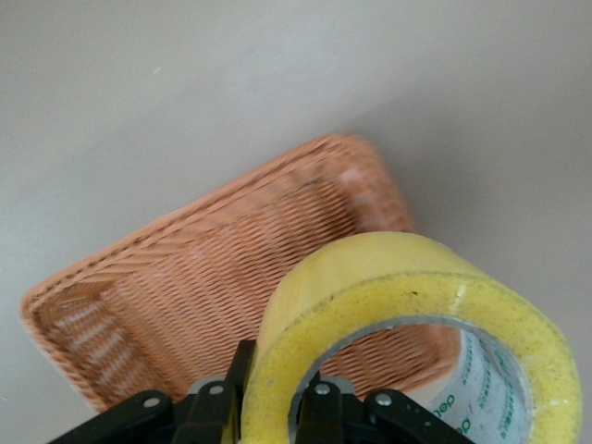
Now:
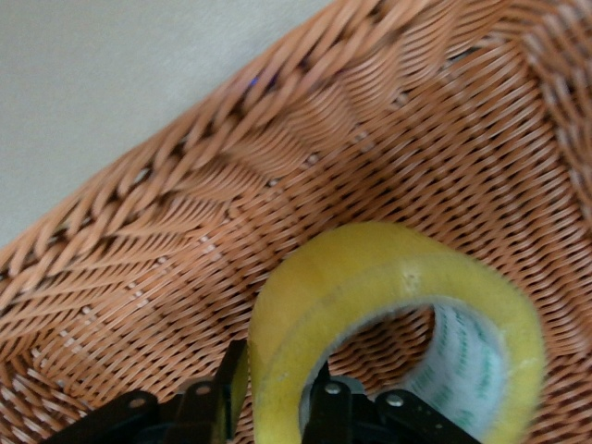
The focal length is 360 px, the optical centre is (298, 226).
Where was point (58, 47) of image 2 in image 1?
[142, 157]
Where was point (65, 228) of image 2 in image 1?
[139, 237]
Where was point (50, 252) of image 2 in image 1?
[132, 245]
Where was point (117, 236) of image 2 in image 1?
[157, 242]
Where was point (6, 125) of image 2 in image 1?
[113, 185]
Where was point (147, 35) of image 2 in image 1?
[180, 157]
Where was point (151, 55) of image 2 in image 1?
[180, 165]
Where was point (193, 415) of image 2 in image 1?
on the gripper
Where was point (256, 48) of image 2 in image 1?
[226, 168]
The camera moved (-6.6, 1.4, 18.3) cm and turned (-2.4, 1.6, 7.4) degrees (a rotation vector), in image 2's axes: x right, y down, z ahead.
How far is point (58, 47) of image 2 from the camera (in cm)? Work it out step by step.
Match in image 1: (142, 157)
Lens distortion: small
Corrected for the turn = (142, 157) rotated by (2.4, -1.6, -7.4) degrees = (120, 162)
Parallax in y = 162 − 47 = 115 px
Pixels from centre = 162 − 226 = -64 px
Depth = (focal length × move down − pixels from centre × move ahead) ÷ parallax = (360 × 1.4 − (-64) × 18.3) ÷ 115 = (504 − (-1171.2)) ÷ 115 = 1675.2 ÷ 115 = 14.6 cm
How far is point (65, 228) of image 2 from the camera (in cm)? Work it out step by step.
Match in image 1: (139, 237)
Lens distortion: small
Corrected for the turn = (139, 237) rotated by (2.4, -1.6, -7.4) degrees = (129, 243)
Parallax in x = 129 − 65 = 64 px
Pixels from centre = 129 − 298 = -169 px
Depth = (focal length × move right − pixels from centre × move ahead) ÷ parallax = (360 × (-6.6) − (-169) × 18.3) ÷ 64 = (-2376 − (-3092.7)) ÷ 64 = 716.7 ÷ 64 = 11.2 cm
